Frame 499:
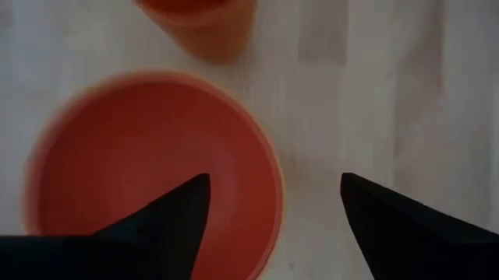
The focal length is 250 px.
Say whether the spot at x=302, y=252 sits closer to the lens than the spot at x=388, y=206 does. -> No
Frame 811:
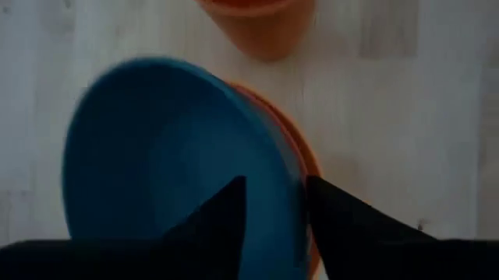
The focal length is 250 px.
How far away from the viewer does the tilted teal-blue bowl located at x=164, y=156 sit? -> 162 mm
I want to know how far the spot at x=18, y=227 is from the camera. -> 243 mm
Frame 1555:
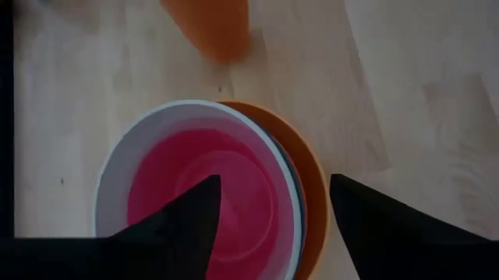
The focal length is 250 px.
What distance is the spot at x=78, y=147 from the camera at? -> 326 mm
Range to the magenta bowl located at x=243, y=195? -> 215 mm
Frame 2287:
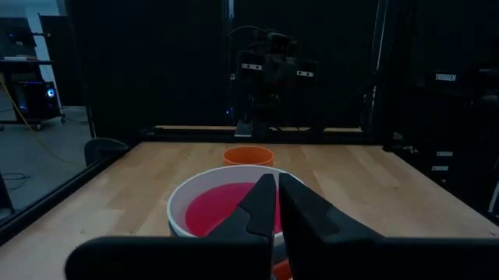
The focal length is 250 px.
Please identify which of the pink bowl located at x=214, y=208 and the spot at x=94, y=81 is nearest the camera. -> The pink bowl located at x=214, y=208
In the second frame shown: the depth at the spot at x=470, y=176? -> 185 mm
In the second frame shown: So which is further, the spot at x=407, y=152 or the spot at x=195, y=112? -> The spot at x=407, y=152
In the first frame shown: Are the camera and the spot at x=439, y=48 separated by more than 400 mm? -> No
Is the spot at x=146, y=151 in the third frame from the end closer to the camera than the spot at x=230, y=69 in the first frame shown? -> Yes
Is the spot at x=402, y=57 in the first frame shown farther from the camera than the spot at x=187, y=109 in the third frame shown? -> Yes
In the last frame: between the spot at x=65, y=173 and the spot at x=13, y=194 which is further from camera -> The spot at x=65, y=173
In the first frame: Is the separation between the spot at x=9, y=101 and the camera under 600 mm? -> Yes
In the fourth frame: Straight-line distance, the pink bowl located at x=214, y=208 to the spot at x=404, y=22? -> 709 mm
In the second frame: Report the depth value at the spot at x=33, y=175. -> 241 mm
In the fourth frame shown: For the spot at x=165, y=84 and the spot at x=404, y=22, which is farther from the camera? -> The spot at x=165, y=84
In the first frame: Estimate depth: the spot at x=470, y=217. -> 220 mm
